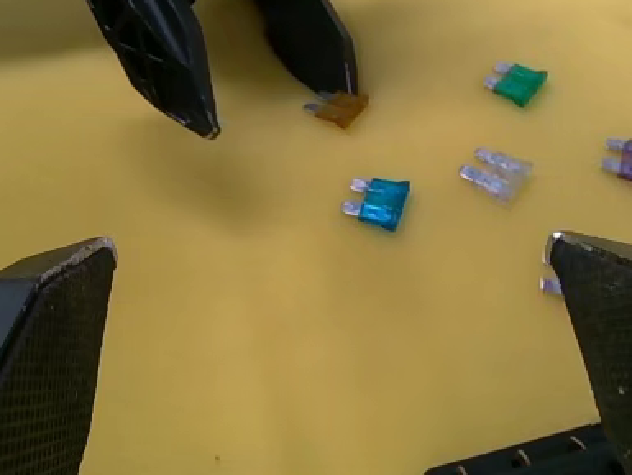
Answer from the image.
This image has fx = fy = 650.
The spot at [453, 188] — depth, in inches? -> Around 8.6 in.
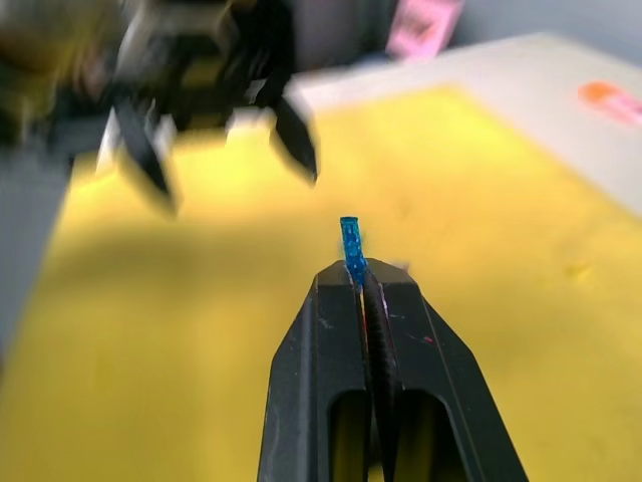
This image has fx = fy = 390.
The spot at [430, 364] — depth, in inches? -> Around 2.5 in.
